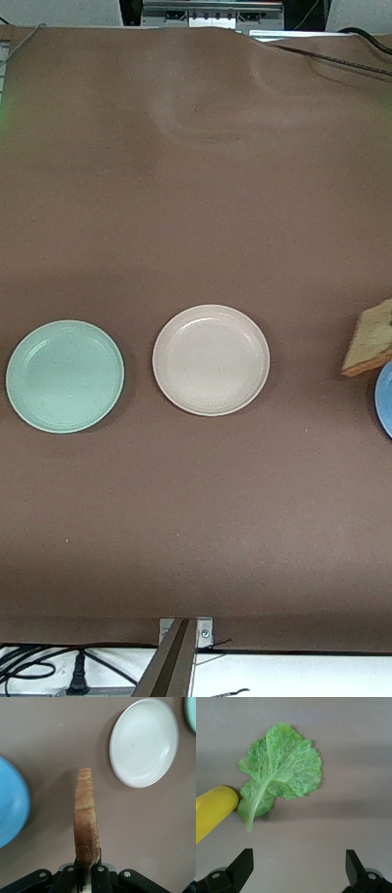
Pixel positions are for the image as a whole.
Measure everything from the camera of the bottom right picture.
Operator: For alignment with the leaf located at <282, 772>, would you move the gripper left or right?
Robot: left
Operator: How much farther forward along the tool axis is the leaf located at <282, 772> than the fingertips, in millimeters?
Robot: 86 millimeters
